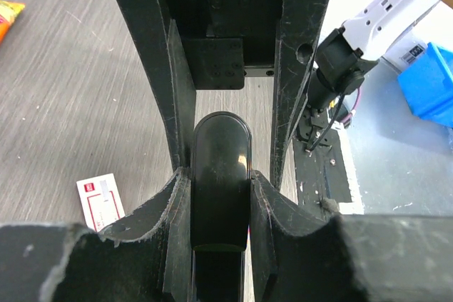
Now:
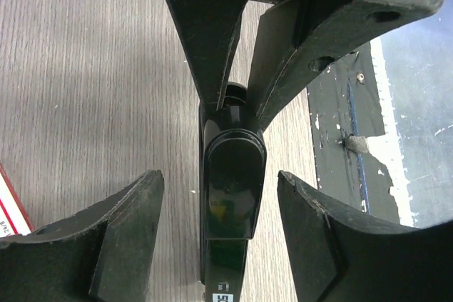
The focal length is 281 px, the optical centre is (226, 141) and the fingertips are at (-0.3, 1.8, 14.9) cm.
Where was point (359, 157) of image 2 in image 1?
[332, 214]
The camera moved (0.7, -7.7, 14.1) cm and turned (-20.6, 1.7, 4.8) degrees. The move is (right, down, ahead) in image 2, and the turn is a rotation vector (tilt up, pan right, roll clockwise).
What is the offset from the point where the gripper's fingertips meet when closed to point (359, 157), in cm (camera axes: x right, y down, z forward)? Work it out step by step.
Same point in image 1: (332, 214)
Lens distortion: small
With the camera's turn undone = (332, 214) rotated by (20.6, -1.7, -4.8) degrees = (322, 103)
Disparity in y = 103 − 157 = -54 px
Pixels from centre = 103 − 141 = -38 px
Depth = (focal length × move down − pixels from centre × move ahead) / disparity = (281 × (-7.7) − (-38) × 14.1) / (-54) = (-2163.7 − (-535.8)) / (-54) = -1627.9 / (-54) = 30.1 cm
Right of the camera ≈ 14.4 cm
Down from the camera ≈ 1.7 cm
Offset = (right, down, depth) − fingertips = (14.4, 1.7, 30.1) − (-0.3, 1.8, 14.9) = (14.7, -0.1, 15.2) cm
Would closing now pinch that exact spot? no
